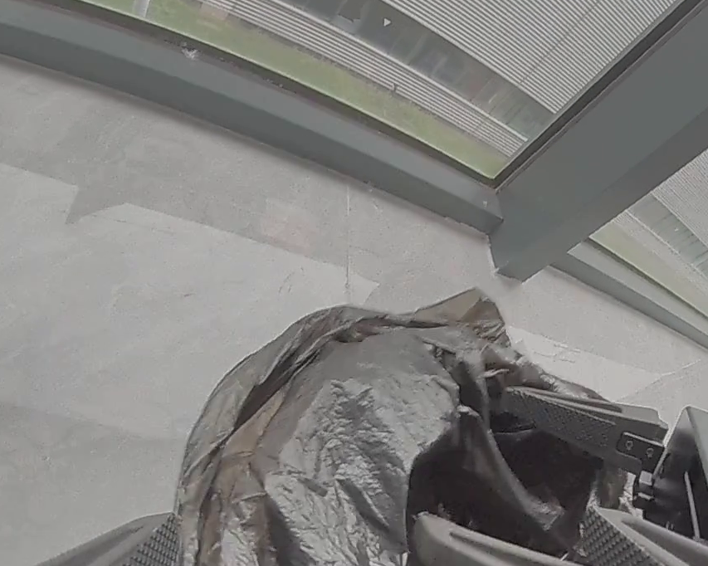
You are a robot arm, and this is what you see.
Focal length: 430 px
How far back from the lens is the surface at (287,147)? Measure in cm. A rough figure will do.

It's 54 centimeters away.

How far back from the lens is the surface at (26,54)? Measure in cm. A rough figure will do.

It's 40 centimeters away.

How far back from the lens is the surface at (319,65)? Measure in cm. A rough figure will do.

It's 54 centimeters away.

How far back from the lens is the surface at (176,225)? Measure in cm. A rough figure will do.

It's 41 centimeters away.

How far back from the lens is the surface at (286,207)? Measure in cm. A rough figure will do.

It's 50 centimeters away.

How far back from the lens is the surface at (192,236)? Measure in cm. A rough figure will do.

It's 41 centimeters away.

